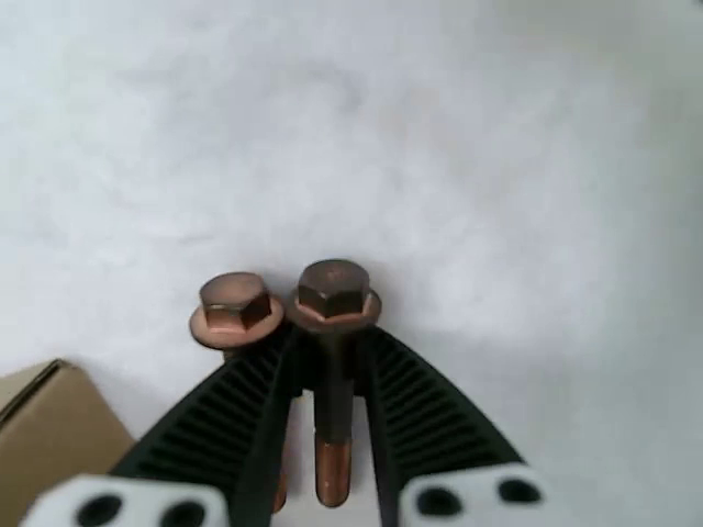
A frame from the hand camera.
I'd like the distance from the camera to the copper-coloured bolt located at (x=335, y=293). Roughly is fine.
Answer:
roughly 11 cm
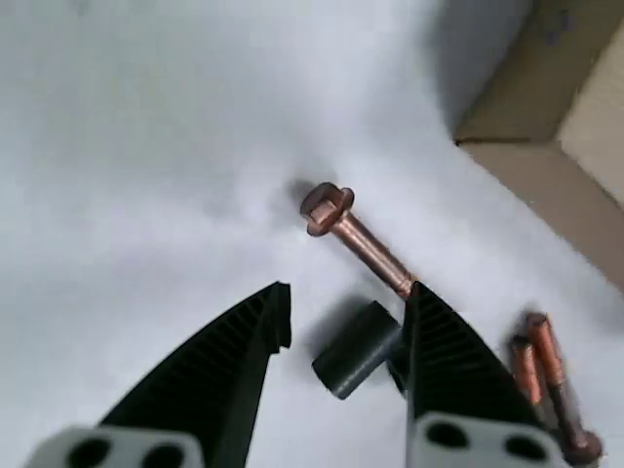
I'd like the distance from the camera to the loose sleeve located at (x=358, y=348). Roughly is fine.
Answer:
roughly 16 cm
